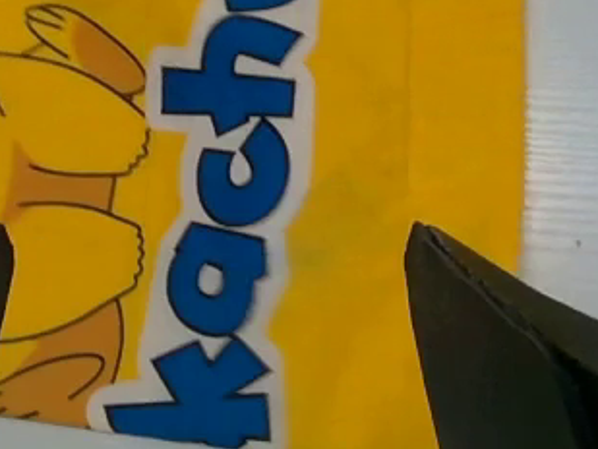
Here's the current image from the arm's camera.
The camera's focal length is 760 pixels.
The surface at (422, 41) sits 32.4 cm from the camera.
The distance between the lens and the surface at (432, 89) is 32.1 cm.
The camera sees the surface at (235, 440) at a depth of 31.8 cm.
The direct distance between the surface at (235, 440) and the surface at (529, 388) works out to 24.0 cm.
The distance between the camera and the surface at (35, 289) comes out to 34.3 cm.
The surface at (246, 422) sits 31.8 cm from the camera.
